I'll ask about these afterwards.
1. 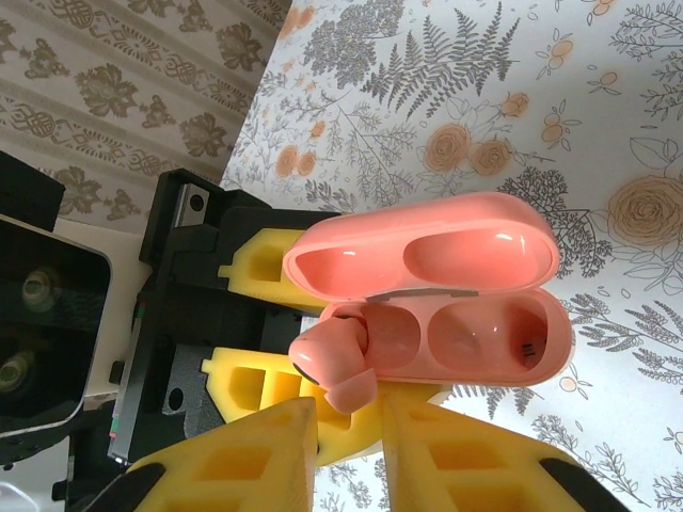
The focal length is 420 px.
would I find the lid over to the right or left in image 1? right
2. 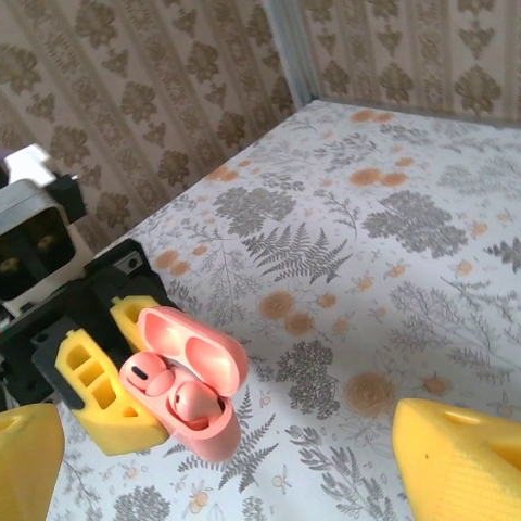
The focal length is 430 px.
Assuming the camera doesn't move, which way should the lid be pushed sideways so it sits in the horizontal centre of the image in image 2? right
